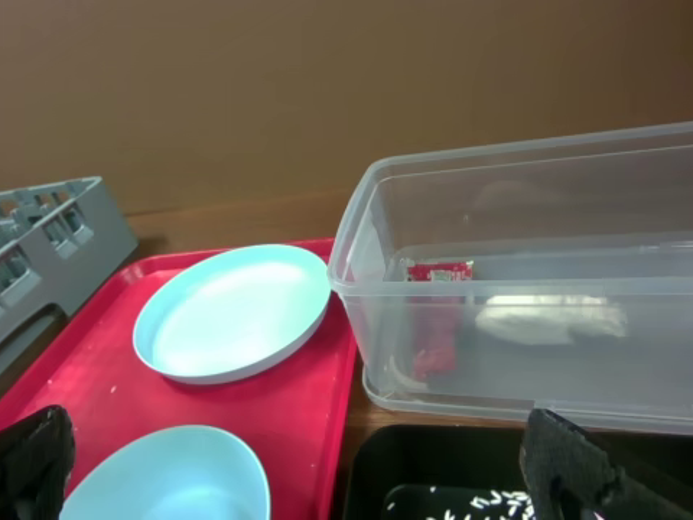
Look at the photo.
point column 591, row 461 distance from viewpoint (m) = 0.078
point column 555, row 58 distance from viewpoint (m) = 0.512
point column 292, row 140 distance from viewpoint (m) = 0.599
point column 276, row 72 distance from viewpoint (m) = 0.554
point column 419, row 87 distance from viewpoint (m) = 0.545
